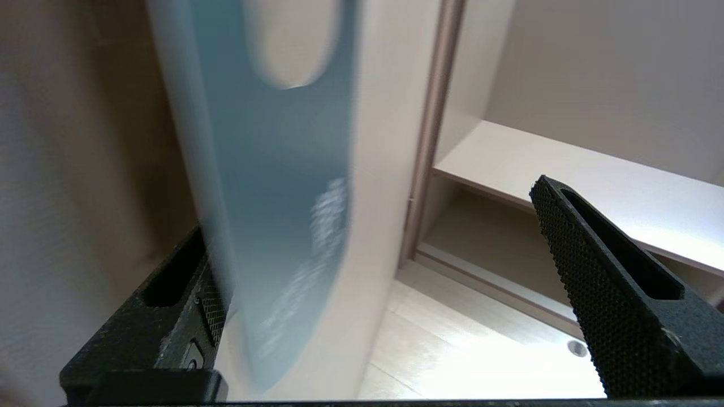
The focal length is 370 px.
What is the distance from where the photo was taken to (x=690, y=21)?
0.98 metres

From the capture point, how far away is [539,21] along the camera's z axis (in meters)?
1.14

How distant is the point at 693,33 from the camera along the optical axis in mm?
984
